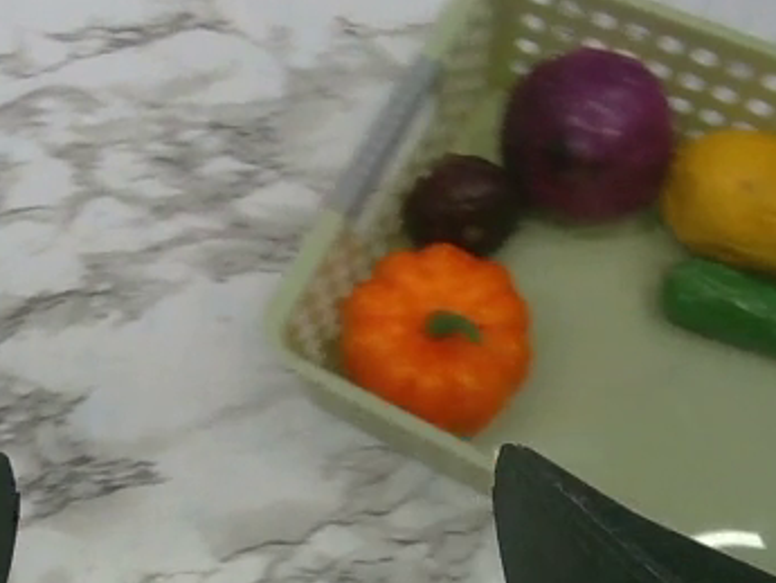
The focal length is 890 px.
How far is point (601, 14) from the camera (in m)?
0.378
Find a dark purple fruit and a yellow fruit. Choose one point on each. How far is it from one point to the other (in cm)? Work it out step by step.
Dark purple fruit: at (464, 203), depth ≈ 38.1 cm
Yellow fruit: at (763, 203), depth ≈ 35.3 cm
Offset across the image ≈ 11.6 cm
Depth offset = 38.1 − 35.3 = 2.8 cm
Total distance = √(offset across the image² + depth offset²) = √(11.6² + 2.8²) = 11.9 cm
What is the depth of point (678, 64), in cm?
37.6
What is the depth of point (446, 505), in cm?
38.6
